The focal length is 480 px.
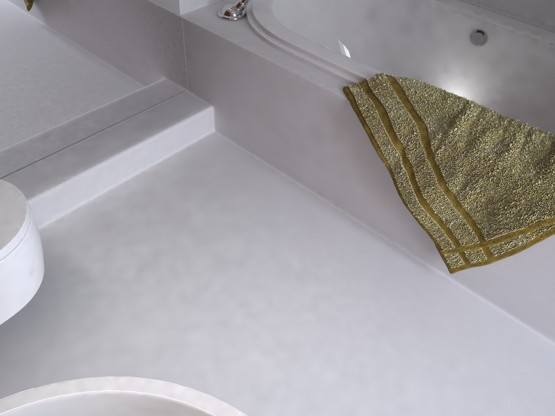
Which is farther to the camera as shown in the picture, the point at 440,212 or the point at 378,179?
the point at 378,179

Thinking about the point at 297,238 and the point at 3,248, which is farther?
the point at 297,238

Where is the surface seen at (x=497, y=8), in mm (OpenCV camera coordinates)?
(945, -856, 2079)

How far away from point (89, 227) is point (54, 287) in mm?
257

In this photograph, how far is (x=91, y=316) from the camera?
1.44 m

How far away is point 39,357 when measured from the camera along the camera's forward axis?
1.34m

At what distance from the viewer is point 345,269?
1618 millimetres

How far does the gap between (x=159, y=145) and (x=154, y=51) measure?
36cm

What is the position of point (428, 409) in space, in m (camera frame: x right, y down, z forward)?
(0.40, 0.54, 1.30)

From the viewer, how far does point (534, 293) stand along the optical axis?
1416 mm

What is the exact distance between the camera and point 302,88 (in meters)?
1.63

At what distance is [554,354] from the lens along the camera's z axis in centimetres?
143

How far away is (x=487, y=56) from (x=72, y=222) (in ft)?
5.76

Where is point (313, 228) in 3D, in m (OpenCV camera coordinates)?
(0.13, 0.07, 1.74)

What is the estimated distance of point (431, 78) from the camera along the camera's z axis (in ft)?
7.26

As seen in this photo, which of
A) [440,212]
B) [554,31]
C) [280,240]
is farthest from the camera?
[554,31]

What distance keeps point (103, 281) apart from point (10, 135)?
0.58 meters

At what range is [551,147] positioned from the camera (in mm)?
1296

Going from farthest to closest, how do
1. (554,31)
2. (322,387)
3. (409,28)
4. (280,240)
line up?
(409,28) → (554,31) → (280,240) → (322,387)

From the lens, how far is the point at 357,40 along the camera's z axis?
2325 millimetres

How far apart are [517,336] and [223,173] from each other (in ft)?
3.85

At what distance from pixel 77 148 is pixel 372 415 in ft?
4.44
